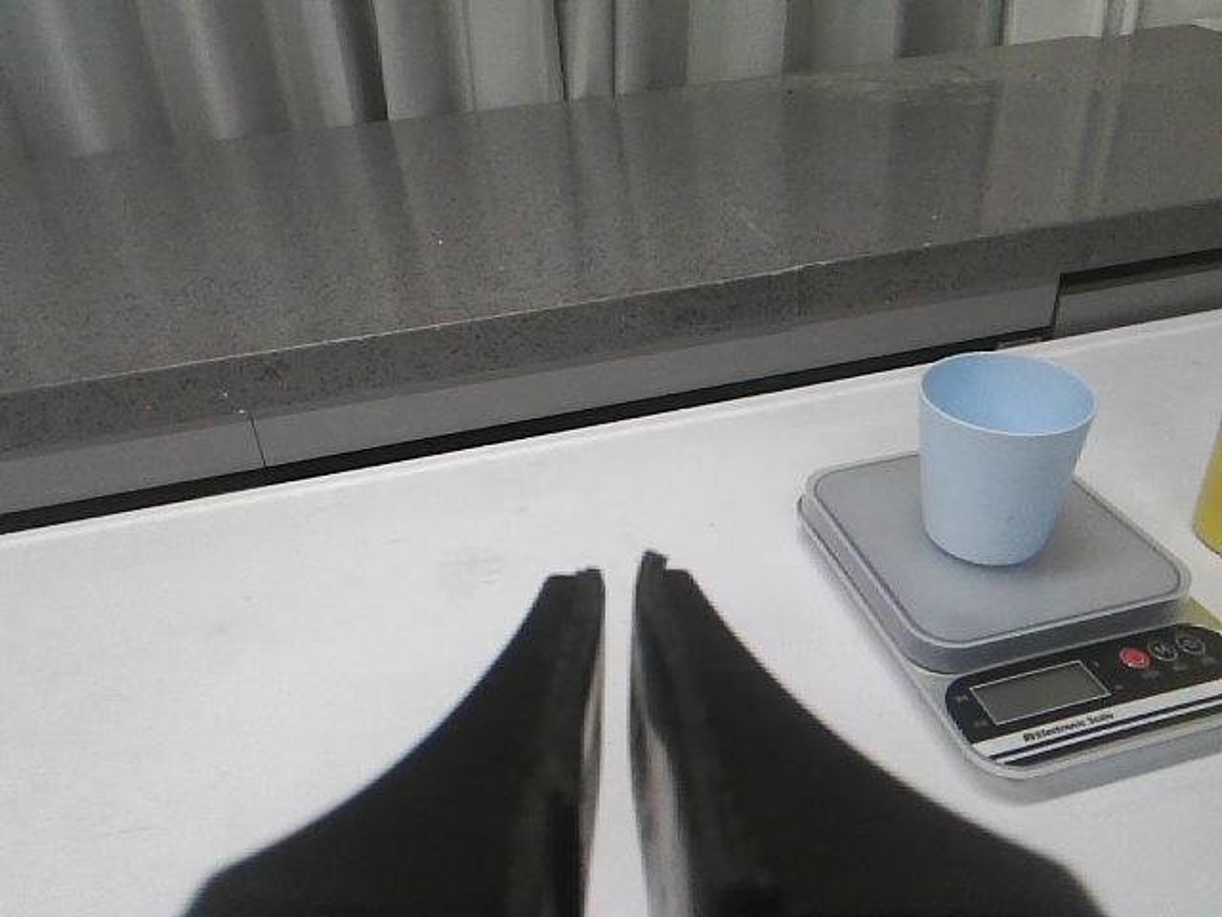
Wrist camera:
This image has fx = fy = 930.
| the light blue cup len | 3.9 inches |
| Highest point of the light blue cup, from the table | 4.7 inches |
